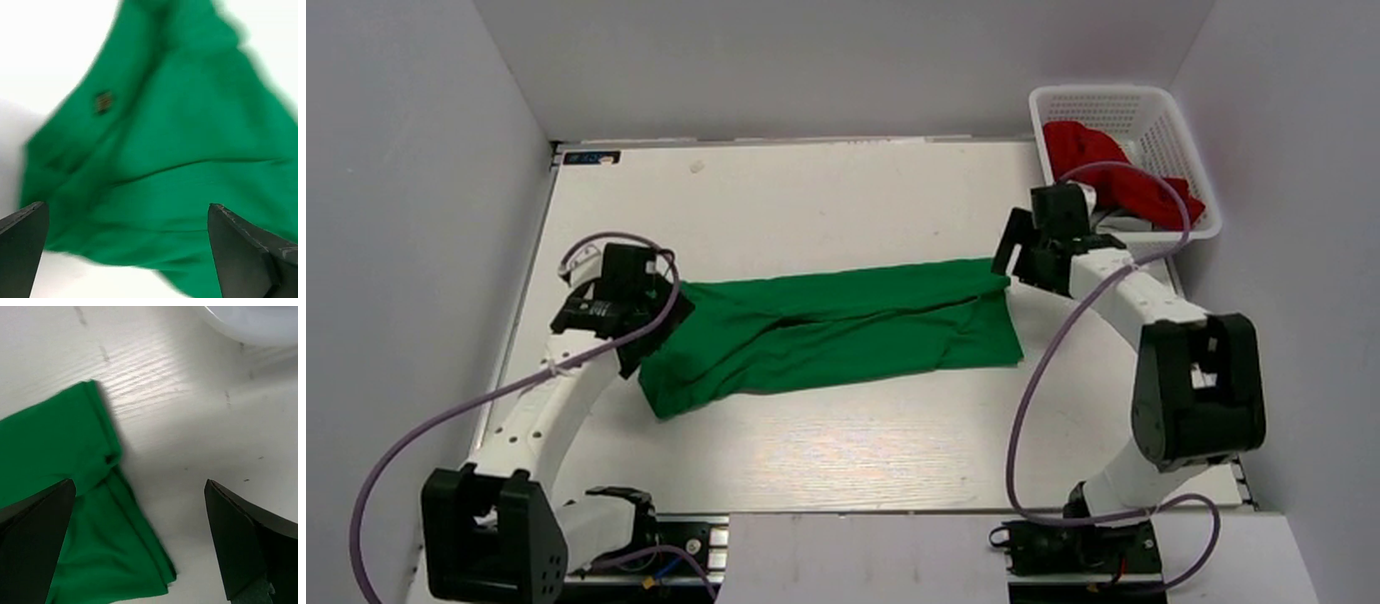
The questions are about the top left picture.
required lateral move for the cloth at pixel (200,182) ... right
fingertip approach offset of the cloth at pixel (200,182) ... 81 millimetres
